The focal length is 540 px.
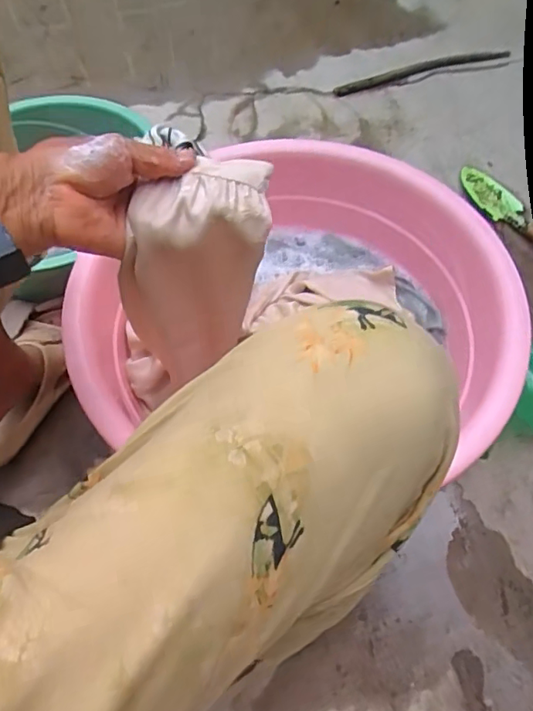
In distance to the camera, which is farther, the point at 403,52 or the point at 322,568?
the point at 403,52

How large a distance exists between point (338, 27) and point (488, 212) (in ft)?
2.023

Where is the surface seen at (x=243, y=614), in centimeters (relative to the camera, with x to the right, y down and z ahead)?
(-1.0, 11.0, 22.8)

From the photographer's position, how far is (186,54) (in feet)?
4.068

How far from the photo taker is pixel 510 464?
0.676m

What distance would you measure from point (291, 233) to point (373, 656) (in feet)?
1.757

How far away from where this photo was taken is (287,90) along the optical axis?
1.052 metres

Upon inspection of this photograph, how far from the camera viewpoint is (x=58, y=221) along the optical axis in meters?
0.335

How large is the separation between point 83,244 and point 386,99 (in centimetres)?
88.3

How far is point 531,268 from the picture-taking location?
835 millimetres

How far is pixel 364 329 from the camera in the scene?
0.817 feet

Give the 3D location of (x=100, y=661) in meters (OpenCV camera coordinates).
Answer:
(-0.066, 0.122, 0.215)

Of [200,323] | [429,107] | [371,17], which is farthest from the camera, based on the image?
[371,17]

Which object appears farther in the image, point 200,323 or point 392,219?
point 392,219

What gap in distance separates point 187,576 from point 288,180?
592mm

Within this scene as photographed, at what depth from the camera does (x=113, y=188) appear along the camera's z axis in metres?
0.358

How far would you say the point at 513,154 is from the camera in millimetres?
954

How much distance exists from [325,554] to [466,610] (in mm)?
449

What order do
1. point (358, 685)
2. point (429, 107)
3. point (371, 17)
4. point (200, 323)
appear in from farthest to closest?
1. point (371, 17)
2. point (429, 107)
3. point (358, 685)
4. point (200, 323)

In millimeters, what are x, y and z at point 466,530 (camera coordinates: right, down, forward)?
(237, 206, 633)

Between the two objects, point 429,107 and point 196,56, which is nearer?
point 429,107

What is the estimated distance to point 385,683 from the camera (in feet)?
1.832

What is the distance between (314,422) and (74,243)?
21.5 centimetres
